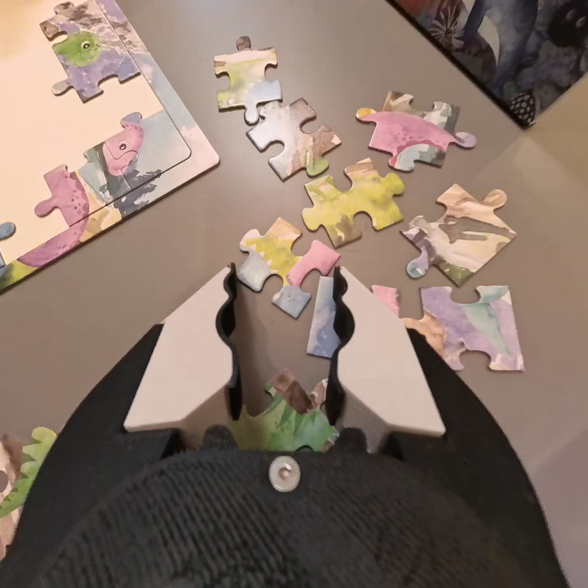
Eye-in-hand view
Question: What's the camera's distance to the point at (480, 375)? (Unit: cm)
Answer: 14.2 cm.

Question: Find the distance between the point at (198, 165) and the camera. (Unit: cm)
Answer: 17.3 cm.

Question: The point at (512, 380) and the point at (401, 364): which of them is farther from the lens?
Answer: The point at (512, 380).

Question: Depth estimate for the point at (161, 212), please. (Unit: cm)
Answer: 16.9 cm.

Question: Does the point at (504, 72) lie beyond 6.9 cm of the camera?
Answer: Yes.

